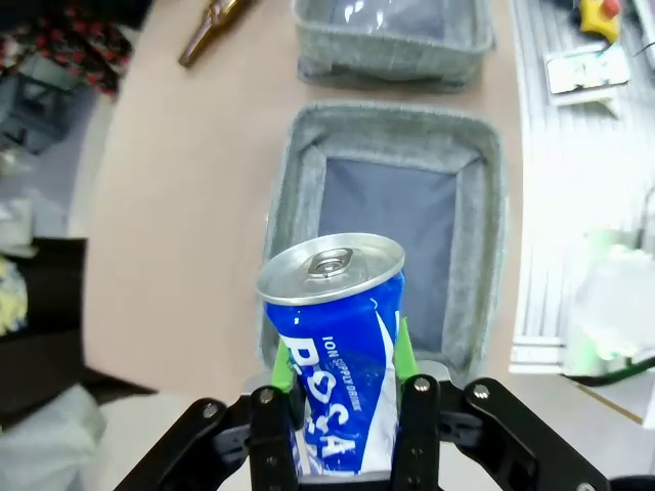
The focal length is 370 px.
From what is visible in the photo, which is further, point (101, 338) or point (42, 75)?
point (42, 75)

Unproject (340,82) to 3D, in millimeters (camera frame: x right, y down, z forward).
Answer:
(16, -214, 438)

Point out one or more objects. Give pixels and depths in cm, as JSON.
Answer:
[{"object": "empty grey bin", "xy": [296, 194], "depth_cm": 42.5}, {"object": "blue can", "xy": [333, 306], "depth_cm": 11.5}]

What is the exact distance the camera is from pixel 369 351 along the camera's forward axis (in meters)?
0.117

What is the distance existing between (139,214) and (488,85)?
505 mm

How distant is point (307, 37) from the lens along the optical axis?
1.136ft

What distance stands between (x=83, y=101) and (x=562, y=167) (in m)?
2.089

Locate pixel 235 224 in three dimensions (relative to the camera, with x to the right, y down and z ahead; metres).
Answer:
(-0.115, -0.034, 0.454)

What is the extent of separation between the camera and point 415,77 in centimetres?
38.6

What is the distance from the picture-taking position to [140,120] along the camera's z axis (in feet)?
1.615

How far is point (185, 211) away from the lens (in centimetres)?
46.7

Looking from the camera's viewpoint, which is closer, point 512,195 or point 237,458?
point 237,458

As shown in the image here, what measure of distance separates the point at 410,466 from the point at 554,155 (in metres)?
0.614

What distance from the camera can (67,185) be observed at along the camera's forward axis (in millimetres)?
1539

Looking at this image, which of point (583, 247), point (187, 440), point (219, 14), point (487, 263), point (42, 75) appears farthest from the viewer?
point (42, 75)

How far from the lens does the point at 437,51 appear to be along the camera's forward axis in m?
0.339

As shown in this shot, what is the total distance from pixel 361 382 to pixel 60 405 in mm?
602

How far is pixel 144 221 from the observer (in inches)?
18.78
